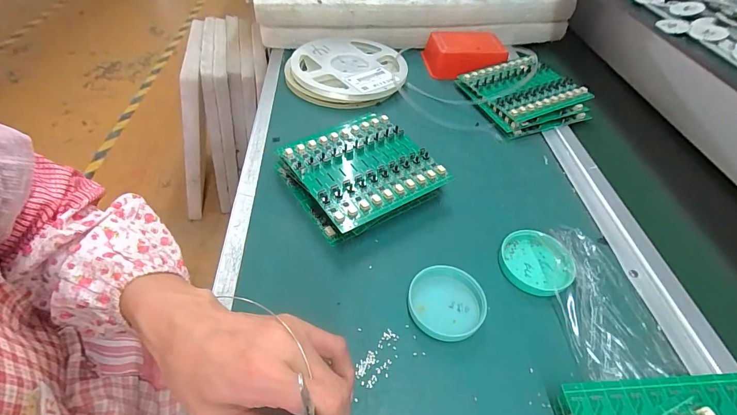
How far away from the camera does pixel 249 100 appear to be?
3.282ft

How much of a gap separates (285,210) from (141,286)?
15.9cm

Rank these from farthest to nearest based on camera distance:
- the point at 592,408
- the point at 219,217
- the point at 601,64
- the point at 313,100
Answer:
the point at 219,217
the point at 601,64
the point at 313,100
the point at 592,408

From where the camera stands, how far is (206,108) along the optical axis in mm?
1046

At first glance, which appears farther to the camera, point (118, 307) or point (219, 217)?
point (219, 217)

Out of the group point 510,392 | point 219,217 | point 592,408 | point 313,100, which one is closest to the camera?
point 592,408

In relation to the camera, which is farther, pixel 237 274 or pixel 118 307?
pixel 237 274

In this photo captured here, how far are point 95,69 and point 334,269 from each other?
2.289 m

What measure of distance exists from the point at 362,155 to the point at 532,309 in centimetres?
22.5

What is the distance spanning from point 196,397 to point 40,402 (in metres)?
0.123

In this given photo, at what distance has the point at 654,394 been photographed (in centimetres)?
24.8

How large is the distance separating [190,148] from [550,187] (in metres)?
0.995

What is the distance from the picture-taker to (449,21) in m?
0.620

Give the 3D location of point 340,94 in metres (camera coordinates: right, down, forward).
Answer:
(-0.038, -0.158, 0.502)

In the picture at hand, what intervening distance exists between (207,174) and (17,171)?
1.029 meters

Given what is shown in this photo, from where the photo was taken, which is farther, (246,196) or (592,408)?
(246,196)

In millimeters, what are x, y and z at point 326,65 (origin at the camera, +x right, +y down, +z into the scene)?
(-64, -215, 547)

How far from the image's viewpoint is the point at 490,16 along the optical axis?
24.85 inches

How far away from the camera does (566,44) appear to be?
67.8 centimetres

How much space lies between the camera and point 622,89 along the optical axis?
620 millimetres

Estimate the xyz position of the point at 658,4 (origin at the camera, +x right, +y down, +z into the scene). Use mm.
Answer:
(706, -493, 878)

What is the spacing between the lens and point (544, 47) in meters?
0.686

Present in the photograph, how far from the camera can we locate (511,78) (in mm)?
538
